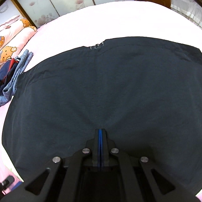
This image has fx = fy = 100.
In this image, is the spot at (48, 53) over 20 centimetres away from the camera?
yes
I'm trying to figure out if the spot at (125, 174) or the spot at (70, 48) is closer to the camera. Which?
the spot at (125, 174)
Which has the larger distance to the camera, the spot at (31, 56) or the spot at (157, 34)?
the spot at (31, 56)
